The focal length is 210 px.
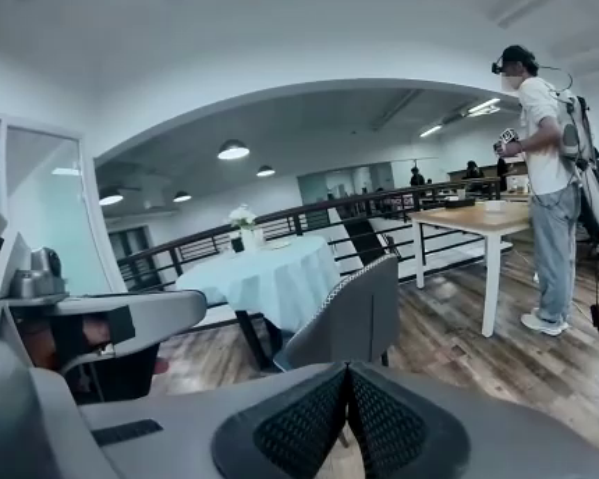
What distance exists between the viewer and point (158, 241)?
19.214 feet

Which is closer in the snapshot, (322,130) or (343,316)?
(343,316)

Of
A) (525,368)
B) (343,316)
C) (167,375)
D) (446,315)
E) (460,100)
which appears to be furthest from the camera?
(460,100)

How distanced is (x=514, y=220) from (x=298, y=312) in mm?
1300

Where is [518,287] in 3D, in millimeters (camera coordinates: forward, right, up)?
(1195, 1910, -403)

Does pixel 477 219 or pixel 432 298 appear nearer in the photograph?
pixel 477 219

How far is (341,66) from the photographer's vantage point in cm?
174.5

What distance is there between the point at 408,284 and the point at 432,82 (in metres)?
2.261

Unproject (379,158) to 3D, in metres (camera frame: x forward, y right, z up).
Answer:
(5.219, 2.071, 2.244)

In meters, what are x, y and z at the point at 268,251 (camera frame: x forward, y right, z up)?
(1.431, -0.211, -0.078)

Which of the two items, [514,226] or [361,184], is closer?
[514,226]

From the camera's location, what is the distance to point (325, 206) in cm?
204.1

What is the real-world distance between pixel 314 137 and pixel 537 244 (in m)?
5.399

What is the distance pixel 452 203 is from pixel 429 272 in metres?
0.834

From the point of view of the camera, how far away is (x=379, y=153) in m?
5.207

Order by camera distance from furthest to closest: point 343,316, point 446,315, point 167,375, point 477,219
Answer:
point 167,375 → point 446,315 → point 477,219 → point 343,316

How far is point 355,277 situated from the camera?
0.447 meters

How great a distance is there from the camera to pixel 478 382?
66.6 cm

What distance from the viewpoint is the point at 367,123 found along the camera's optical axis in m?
5.088

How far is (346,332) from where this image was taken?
466mm

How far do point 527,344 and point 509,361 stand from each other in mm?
203

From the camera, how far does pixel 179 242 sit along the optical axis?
2128 millimetres

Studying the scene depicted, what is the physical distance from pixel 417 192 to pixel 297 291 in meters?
1.700
